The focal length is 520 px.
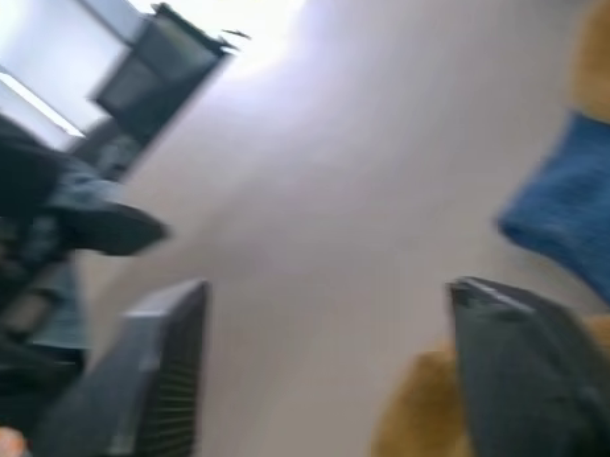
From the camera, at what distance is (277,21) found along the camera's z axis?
635 millimetres

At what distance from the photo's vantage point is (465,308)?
0.314ft

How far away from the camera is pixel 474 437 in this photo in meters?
0.090

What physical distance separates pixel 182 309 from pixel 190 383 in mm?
12

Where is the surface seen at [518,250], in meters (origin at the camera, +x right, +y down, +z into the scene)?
(0.074, 0.008, 0.184)

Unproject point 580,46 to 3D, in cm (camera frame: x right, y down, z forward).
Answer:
(9.8, -6.5, 19.1)

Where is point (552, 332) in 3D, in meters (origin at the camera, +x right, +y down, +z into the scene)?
(0.033, 0.014, 0.071)

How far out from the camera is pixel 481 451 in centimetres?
8.6

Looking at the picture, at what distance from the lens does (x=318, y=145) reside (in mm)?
339

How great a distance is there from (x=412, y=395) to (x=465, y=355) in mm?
63

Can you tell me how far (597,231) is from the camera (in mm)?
150

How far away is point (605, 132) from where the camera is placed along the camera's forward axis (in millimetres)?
177

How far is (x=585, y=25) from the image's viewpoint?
0.195m

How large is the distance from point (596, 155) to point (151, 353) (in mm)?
160

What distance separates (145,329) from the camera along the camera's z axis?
7.2 centimetres
